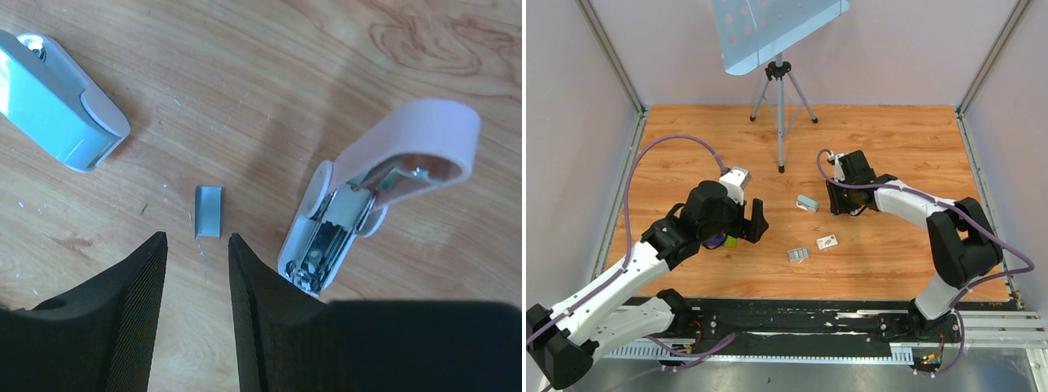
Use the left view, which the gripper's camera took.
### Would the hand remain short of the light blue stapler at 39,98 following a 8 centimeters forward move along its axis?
No.

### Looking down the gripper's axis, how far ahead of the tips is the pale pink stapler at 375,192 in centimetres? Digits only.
0.9

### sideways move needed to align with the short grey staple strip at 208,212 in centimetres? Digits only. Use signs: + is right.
+0.5

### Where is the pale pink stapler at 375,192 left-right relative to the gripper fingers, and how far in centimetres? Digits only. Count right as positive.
+7.1

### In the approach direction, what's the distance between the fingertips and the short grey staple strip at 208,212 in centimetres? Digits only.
2.4

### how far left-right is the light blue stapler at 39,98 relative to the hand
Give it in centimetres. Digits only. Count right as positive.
-5.9

